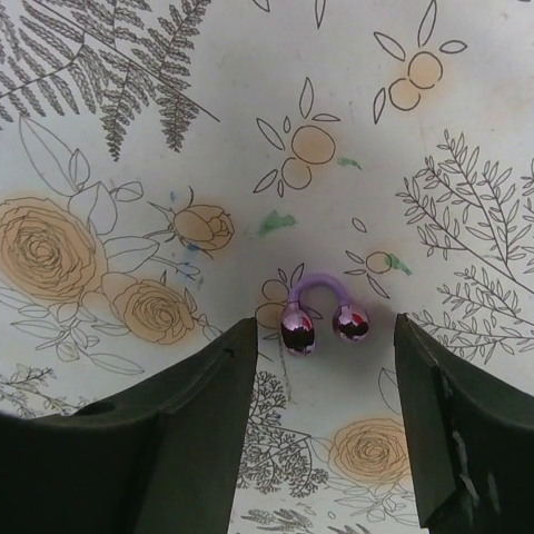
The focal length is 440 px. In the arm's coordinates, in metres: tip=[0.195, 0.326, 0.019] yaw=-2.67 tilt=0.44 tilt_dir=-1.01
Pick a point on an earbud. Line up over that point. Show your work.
Earbud: pixel (349, 322)
Where the gripper would land: (326, 319)
Offset right in the picture ≈ 0.008 m
Offset up in the picture ≈ 0.000 m
Picture right, in the arm's axes = (cos(yaw), sin(yaw)) = (cos(-2.67), sin(-2.67)) = (-0.891, -0.454)
Picture up, in the arm's axes = (-sin(yaw), cos(yaw)) = (0.454, -0.891)
Move = offset right × picture right + offset up × picture up = 0.008 × (-0.891, -0.454) + 0.000 × (0.454, -0.891) = (-0.007, -0.004) m
Goal = tip + move = (0.195, 0.326) + (-0.007, -0.004) = (0.188, 0.322) m
Length of the move = √((-0.007)² + (-0.004)²) = 0.008 m
Lined up to begin with (within 0.02 m)? 0.008 < 0.02, so yes
